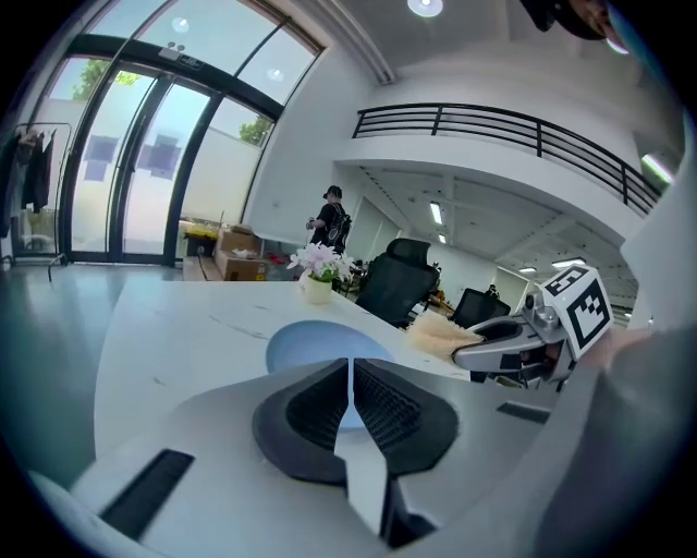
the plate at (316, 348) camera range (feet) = 1.1
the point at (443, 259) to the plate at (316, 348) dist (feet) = 17.6
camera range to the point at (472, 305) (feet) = 4.4
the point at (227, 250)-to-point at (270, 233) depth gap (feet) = 2.3
